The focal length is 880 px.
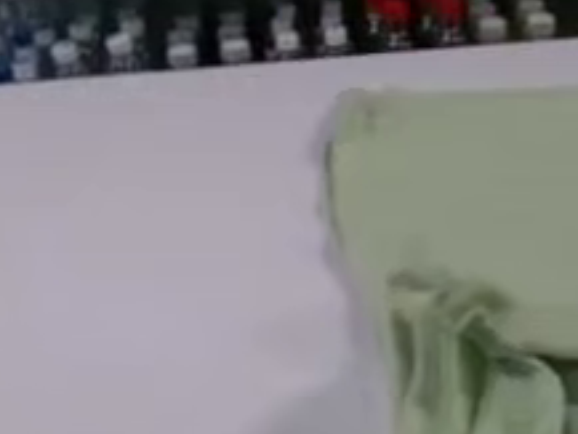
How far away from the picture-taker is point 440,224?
1.200 ft

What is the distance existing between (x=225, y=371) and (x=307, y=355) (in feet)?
0.10

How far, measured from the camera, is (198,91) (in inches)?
20.19

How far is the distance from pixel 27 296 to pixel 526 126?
237mm

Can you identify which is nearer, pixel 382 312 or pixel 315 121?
pixel 382 312

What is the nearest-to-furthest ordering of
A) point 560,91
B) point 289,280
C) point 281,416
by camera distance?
point 281,416
point 289,280
point 560,91

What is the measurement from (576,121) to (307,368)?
0.674ft

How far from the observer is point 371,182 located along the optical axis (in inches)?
15.62

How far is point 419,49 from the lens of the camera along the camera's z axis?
1273mm

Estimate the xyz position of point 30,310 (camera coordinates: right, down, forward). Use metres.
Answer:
(-0.098, 0.036, 0.351)

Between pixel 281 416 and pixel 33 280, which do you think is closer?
pixel 281 416

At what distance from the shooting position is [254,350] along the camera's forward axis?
0.31 meters

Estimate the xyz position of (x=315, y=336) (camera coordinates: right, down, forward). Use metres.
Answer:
(0.010, 0.043, 0.316)

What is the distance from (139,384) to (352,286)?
0.09 metres

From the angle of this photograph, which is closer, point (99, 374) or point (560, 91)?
point (99, 374)

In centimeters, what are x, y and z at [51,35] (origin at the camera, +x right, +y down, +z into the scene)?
(-33.9, -25.9, 136.9)

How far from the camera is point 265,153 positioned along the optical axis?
44.3cm

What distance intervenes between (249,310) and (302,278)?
0.03 meters

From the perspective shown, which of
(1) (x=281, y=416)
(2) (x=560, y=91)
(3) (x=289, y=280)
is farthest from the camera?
(2) (x=560, y=91)

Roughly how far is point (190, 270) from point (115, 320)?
3.9 cm

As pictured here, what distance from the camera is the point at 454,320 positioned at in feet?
0.93

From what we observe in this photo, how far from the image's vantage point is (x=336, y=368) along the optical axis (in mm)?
300

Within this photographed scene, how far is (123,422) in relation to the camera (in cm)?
29.0
